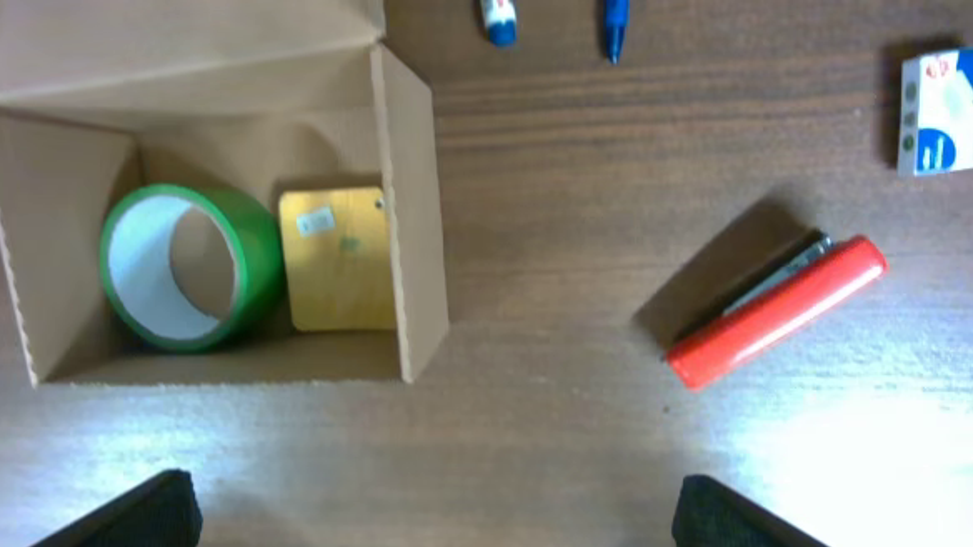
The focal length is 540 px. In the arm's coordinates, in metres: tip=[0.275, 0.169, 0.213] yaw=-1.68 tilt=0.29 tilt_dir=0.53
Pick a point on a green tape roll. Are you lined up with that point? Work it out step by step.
Green tape roll: pixel (155, 309)
Going straight down, the gripper lands at: (508, 284)
Error right in the image ≈ -0.205 m
Error up in the image ≈ -0.016 m
Image right, in the arm's axes = (cos(yaw), sin(yaw)) = (cos(-1.68), sin(-1.68)) = (-0.109, -0.994)
Image up, in the arm's axes = (-sin(yaw), cos(yaw)) = (0.994, -0.109)
Move = error right · image right + error up · image up = -0.205 · (-0.109, -0.994) + (-0.016) · (0.994, -0.109) = (0.006, 0.206) m
New position = tip + move = (0.275, 0.169) + (0.006, 0.206) = (0.281, 0.375) m
Distance to move = √(0.006² + 0.206²) = 0.206 m
Lined up (within 0.02 m)? 0.206 ≥ 0.02, so no
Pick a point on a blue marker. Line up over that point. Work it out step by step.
Blue marker: pixel (500, 30)
Going straight down, the gripper lands at: (508, 284)
Error right in the image ≈ -0.007 m
Error up in the image ≈ 0.132 m
Image right, in the arm's axes = (cos(yaw), sin(yaw)) = (cos(-1.68), sin(-1.68)) = (-0.109, -0.994)
Image up, in the arm's axes = (-sin(yaw), cos(yaw)) = (0.994, -0.109)
Move = error right · image right + error up · image up = -0.007 · (-0.109, -0.994) + 0.132 · (0.994, -0.109) = (0.132, -0.007) m
New position = tip + move = (0.275, 0.169) + (0.132, -0.007) = (0.407, 0.162) m
Distance to move = √(0.132² + (-0.007)²) = 0.132 m
Lined up before moving (within 0.02 m)? 0.132 ≥ 0.02, so no
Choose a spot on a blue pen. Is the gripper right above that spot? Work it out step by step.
Blue pen: pixel (618, 24)
Going straight down, the gripper lands at: (508, 284)
Error right in the image ≈ 0.051 m
Error up in the image ≈ 0.134 m
Image right, in the arm's axes = (cos(yaw), sin(yaw)) = (cos(-1.68), sin(-1.68)) = (-0.109, -0.994)
Image up, in the arm's axes = (-sin(yaw), cos(yaw)) = (0.994, -0.109)
Move = error right · image right + error up · image up = 0.051 · (-0.109, -0.994) + 0.134 · (0.994, -0.109) = (0.128, -0.065) m
New position = tip + move = (0.275, 0.169) + (0.128, -0.065) = (0.403, 0.104) m
Distance to move = √(0.128² + (-0.065)²) = 0.144 m
Lined up (within 0.02 m)? 0.144 ≥ 0.02, so no
